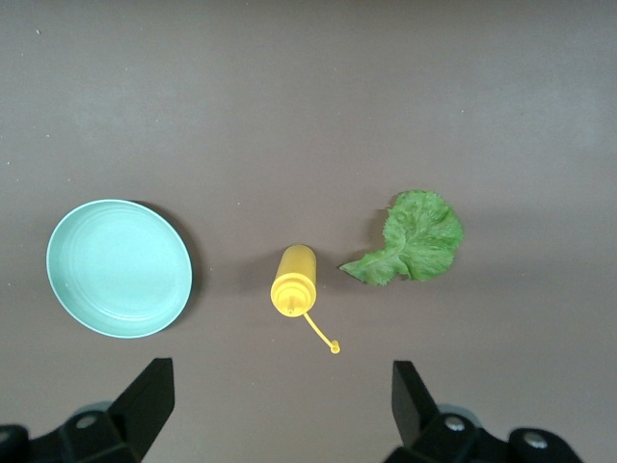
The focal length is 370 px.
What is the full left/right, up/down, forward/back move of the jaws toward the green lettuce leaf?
Right 164 millimeters / up 23 millimeters / forward 341 millimeters
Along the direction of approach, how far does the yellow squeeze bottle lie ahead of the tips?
Approximately 208 millimeters
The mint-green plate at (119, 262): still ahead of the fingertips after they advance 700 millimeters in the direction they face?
Nope
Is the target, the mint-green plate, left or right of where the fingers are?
Left
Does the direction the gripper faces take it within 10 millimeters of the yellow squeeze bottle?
Nope
